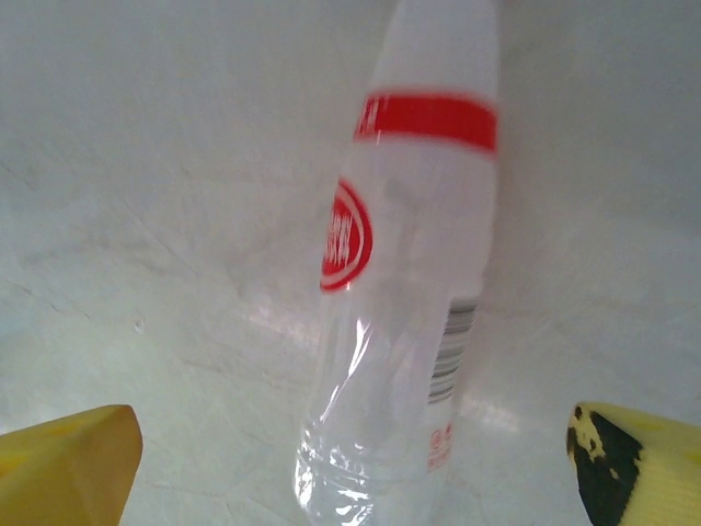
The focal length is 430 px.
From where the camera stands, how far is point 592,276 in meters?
0.15

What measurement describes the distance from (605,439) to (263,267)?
5.95 inches

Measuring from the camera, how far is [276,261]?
0.20 m

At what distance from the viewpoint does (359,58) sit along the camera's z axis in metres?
0.17

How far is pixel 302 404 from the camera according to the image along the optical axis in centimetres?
20.8

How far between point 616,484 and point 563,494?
11.4 centimetres

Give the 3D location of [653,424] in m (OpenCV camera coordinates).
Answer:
(0.056, 0.029, 0.078)

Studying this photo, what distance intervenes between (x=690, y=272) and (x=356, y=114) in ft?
0.42

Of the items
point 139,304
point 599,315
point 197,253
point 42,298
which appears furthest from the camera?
point 42,298

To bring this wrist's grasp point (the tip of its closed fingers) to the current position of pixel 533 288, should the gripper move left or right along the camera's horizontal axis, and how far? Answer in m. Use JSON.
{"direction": "right", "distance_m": 0.069}

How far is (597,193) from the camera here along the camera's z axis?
0.481ft

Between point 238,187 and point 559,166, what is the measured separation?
132 millimetres

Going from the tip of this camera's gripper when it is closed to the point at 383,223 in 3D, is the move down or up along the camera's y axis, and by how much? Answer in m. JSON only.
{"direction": "up", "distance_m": 0.047}

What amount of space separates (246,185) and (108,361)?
143 mm

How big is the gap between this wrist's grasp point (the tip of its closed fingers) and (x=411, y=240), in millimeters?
55

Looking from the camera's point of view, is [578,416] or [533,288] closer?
[578,416]

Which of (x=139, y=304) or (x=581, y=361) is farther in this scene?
(x=139, y=304)

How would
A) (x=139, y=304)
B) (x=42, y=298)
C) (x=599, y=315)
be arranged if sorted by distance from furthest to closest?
1. (x=42, y=298)
2. (x=139, y=304)
3. (x=599, y=315)

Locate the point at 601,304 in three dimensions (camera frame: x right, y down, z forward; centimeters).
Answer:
(9.2, 1.4, 15.3)

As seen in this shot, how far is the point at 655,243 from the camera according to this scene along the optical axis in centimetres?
14.3

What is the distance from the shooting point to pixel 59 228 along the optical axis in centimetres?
24.3

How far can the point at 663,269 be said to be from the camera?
0.473ft

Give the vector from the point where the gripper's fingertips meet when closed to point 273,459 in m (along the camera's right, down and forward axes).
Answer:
(-0.039, 0.066, 0.128)

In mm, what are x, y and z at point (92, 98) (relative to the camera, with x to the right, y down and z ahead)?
(-128, -84, 216)

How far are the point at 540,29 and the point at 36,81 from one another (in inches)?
9.64

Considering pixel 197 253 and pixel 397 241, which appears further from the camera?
pixel 197 253

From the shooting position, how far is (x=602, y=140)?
0.14 m
